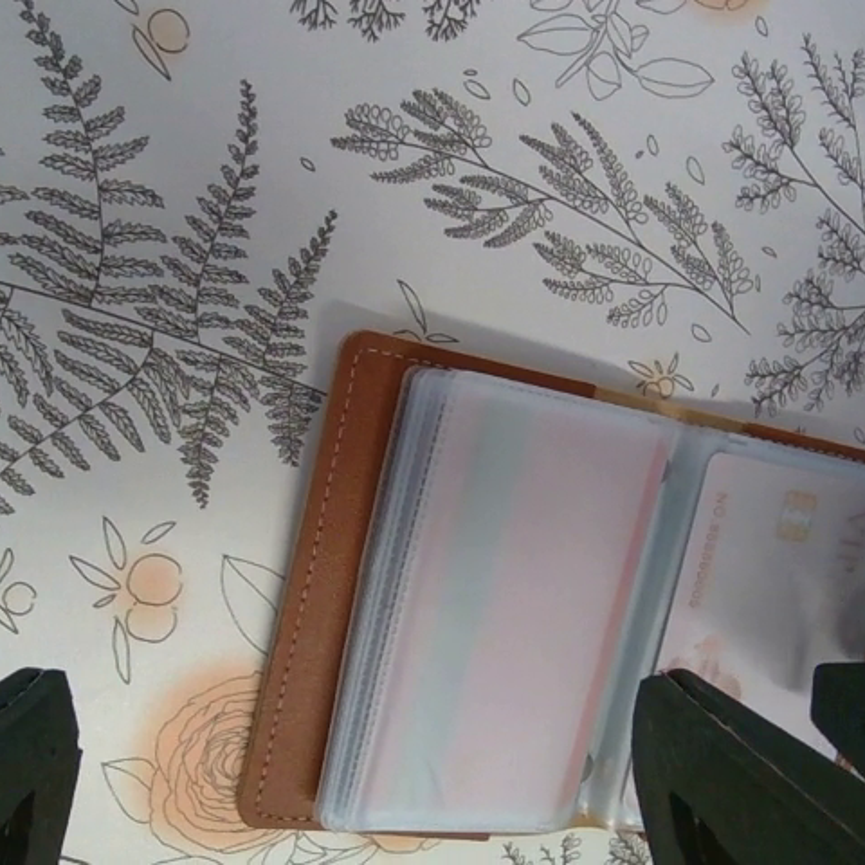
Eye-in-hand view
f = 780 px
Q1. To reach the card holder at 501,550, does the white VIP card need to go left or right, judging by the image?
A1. left

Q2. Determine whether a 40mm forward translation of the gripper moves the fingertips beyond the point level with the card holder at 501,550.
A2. no

